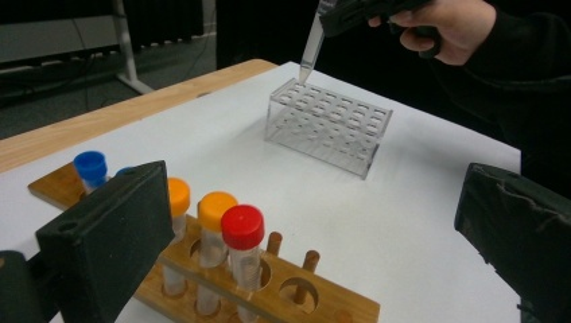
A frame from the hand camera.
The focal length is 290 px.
Between pixel (178, 137) and pixel (384, 265), the one closer to the camera is pixel (384, 265).
The estimated depth of pixel (259, 300) from the camera is 16 cm.
The depth of pixel (109, 253) is 6 cm.
In this image, the depth of pixel (218, 171) is roughly 36 cm.
